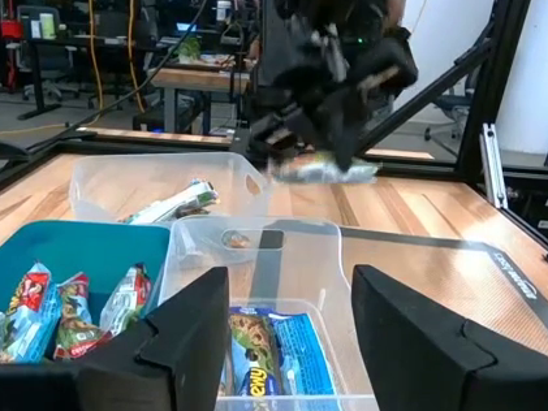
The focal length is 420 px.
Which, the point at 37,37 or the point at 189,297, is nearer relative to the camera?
the point at 189,297

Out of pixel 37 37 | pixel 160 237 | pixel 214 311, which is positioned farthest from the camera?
pixel 37 37

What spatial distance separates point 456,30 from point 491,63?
3412 mm

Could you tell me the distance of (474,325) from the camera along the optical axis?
0.242 feet

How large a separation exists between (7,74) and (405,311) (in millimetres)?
4820

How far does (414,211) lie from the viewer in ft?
2.04

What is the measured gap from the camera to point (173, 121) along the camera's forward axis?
188.6 centimetres

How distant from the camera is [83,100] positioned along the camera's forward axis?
13.251 feet

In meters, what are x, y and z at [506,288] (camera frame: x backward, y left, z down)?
(-0.452, -0.246, 0.088)

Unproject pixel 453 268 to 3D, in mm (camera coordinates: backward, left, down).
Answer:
(-479, -201, 71)

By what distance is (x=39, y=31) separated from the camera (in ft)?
11.11

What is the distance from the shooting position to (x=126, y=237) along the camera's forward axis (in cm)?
35.6

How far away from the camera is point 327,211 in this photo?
59.5 cm

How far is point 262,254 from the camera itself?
375 mm

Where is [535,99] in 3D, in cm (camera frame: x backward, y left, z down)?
(-349.2, -211.3, -85.7)

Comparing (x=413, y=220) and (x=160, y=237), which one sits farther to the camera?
(x=413, y=220)

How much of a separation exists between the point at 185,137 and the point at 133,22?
9.751 feet

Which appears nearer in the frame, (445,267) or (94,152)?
(445,267)

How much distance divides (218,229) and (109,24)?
377.3 cm

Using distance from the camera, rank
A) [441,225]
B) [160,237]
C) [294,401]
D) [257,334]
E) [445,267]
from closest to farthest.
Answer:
[294,401], [257,334], [160,237], [445,267], [441,225]

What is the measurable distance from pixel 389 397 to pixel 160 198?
54.4 cm

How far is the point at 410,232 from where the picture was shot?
0.56 metres

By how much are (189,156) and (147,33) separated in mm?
3197
